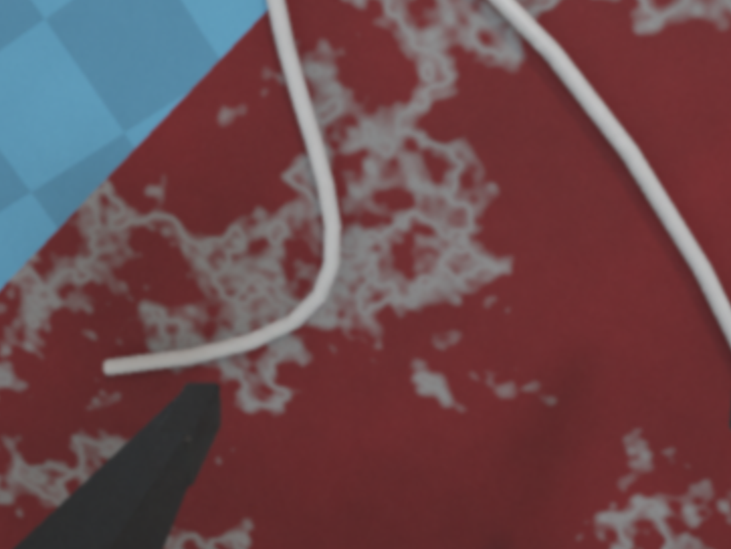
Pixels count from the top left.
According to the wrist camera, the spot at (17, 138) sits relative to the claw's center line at 2.8 centimeters up.
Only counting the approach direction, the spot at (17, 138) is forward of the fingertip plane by 9.4 centimeters.
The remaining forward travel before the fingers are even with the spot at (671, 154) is 6.7 centimeters.
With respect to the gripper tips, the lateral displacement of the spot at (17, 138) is 11.4 centimeters left.
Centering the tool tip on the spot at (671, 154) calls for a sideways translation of 5.0 centimeters right.
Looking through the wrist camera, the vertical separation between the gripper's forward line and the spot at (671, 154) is 2.8 centimeters up.
